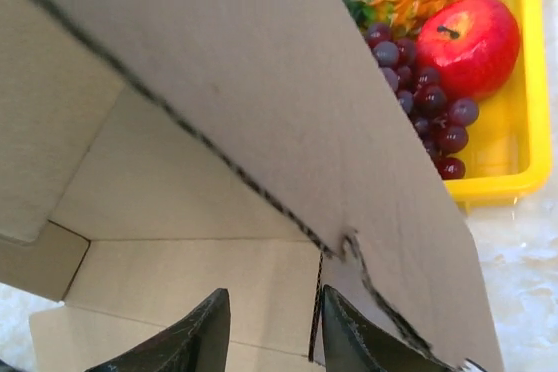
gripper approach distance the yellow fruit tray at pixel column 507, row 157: 17.0 centimeters
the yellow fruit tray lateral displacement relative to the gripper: right: 18.0 centimeters
